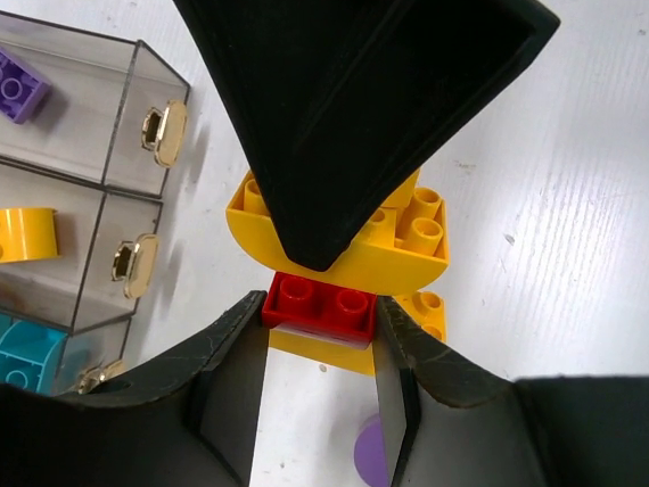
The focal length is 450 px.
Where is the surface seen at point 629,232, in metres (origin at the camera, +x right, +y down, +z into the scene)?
(0.188, -0.007, 0.268)

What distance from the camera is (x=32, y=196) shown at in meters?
0.305

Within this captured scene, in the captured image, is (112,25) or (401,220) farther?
(112,25)

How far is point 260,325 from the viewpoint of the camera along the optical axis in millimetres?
130

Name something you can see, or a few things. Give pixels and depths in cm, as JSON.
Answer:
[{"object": "purple brick", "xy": [2, 76], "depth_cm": 28.5}, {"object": "red brick", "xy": [322, 302], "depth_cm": 12.7}]

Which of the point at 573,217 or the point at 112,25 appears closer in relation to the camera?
the point at 573,217

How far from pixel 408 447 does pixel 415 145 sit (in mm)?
61

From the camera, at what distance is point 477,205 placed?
27.6 cm

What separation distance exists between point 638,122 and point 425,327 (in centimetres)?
22.1

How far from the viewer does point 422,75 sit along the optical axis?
0.288 feet

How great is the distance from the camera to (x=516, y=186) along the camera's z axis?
0.274 m

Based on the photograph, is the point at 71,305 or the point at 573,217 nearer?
the point at 573,217

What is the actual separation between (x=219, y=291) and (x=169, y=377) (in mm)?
217

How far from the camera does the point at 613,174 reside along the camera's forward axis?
0.882 ft

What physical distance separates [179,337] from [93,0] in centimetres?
23.2

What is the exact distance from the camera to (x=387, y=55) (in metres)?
0.085

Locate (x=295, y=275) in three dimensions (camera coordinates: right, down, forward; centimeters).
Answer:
(-0.8, 0.9, 12.8)

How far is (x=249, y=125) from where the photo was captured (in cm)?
9.6
